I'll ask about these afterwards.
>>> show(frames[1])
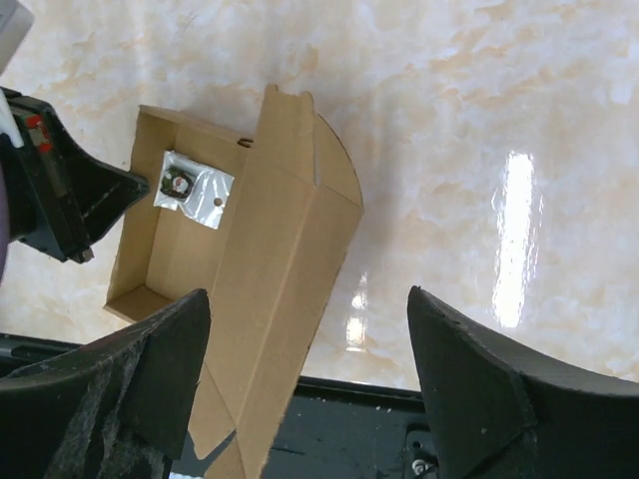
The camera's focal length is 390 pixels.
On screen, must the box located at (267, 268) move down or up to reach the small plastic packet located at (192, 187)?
Up.

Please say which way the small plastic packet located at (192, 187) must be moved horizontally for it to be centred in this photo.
Right.

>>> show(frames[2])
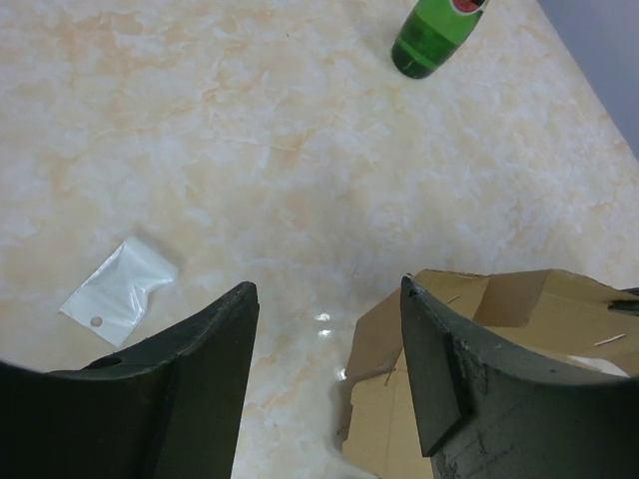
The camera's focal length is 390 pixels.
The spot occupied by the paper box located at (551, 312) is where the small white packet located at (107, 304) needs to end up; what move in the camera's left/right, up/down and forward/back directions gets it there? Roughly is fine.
Right by 33 cm, down by 0 cm and back by 2 cm.

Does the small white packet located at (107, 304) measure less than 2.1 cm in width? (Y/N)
N.

